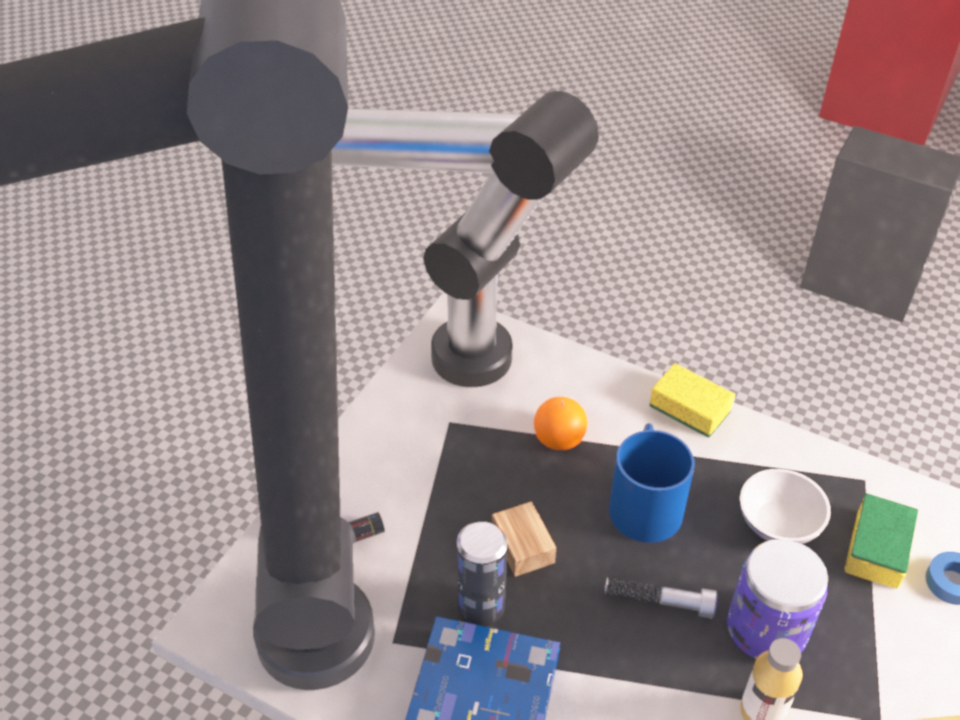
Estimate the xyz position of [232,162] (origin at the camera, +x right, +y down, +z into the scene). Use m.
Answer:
(-0.160, -0.128, 0.750)

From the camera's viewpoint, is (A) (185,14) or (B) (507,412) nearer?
(B) (507,412)

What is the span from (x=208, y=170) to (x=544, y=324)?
0.985 metres

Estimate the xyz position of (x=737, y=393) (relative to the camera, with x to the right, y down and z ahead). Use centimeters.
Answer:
(53.2, 6.9, 239.3)

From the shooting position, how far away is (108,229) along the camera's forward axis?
2.741m

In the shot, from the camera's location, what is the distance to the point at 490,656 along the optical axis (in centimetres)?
123.4

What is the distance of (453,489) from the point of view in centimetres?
142.7

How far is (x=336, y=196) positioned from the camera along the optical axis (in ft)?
9.292

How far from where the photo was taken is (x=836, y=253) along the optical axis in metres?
2.501

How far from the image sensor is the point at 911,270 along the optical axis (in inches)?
95.88

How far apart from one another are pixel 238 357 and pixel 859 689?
1.563 meters

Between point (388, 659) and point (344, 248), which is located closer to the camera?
point (388, 659)

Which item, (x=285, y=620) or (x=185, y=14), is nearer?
(x=285, y=620)

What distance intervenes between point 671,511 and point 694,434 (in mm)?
181

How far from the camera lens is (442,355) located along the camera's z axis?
1537 millimetres

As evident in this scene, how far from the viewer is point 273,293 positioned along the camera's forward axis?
858 mm

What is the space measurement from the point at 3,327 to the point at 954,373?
2.037m

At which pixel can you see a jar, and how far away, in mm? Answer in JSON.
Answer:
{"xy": [777, 596], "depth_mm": 1190}

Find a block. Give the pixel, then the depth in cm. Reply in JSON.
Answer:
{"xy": [525, 539], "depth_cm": 133.8}
